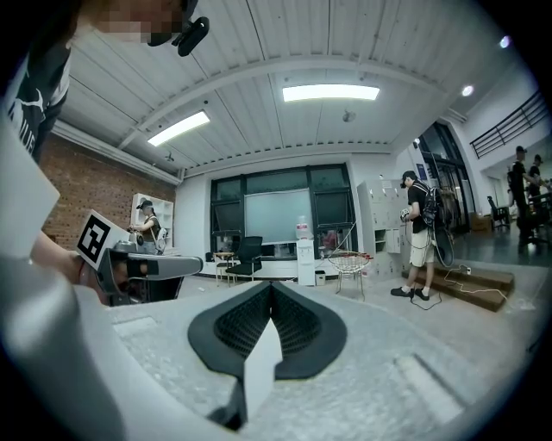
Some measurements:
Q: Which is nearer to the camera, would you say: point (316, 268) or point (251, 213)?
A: point (316, 268)
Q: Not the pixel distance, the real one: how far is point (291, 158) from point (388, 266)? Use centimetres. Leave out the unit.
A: 290
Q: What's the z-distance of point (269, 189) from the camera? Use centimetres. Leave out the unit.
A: 324
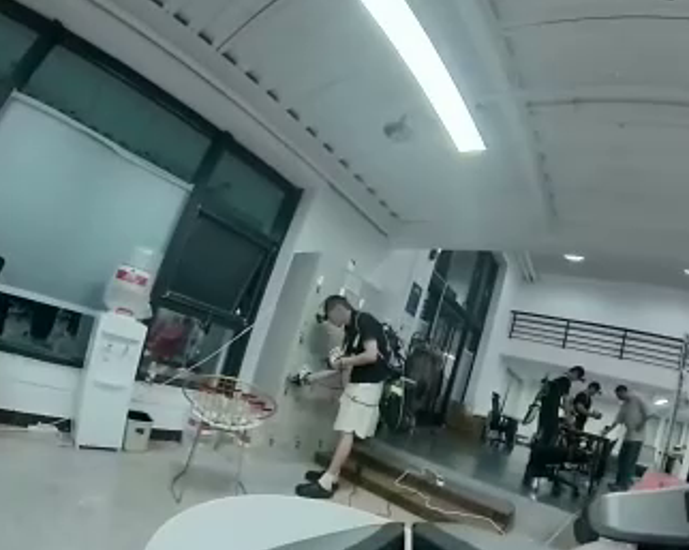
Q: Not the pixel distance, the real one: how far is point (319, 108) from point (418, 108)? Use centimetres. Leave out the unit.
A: 85
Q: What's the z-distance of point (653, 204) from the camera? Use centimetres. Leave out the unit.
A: 199
